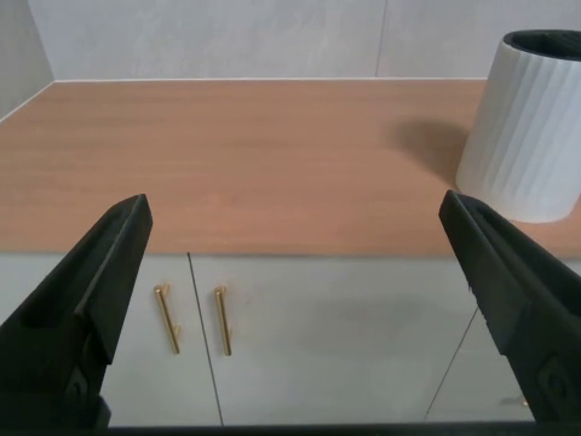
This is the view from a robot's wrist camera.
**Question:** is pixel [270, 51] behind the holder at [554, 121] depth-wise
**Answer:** yes

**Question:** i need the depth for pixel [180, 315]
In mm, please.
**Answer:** The camera is separated from pixel [180, 315] by 559 mm.

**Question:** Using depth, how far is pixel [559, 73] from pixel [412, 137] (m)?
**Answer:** As the crow flies, pixel [559, 73] to pixel [412, 137] is 0.310 m.

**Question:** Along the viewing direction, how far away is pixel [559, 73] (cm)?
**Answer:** Seen from the camera, pixel [559, 73] lies at a depth of 41.3 cm.

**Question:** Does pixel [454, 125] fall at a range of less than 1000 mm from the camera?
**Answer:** yes

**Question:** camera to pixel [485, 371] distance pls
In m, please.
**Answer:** The z-distance from the camera to pixel [485, 371] is 0.700 m.

